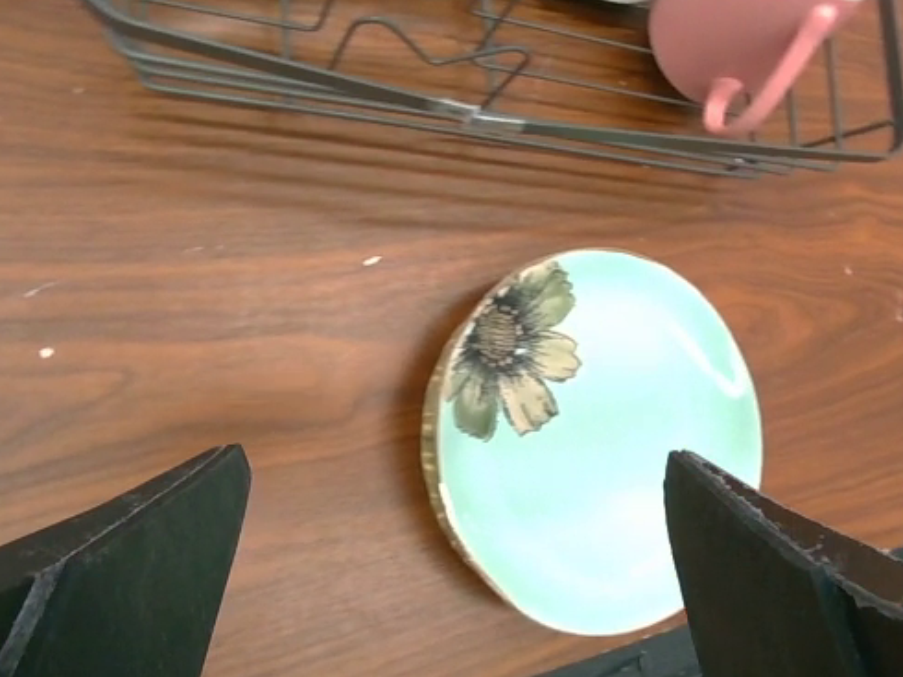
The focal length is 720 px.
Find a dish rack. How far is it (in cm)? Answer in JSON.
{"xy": [498, 122], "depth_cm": 29.9}
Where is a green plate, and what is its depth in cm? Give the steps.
Location: (599, 434)
Edges: (493, 589), (686, 281)
Apparent size = sqrt((686 - 493)^2 + (589 - 281)^2) = 363 px
Real size ≈ 19.6 cm
Depth = focal length * real size / apparent size = 720 * 19.6 / 363 = 38.9 cm
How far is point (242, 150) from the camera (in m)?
0.346
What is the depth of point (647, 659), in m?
0.415
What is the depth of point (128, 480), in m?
0.308
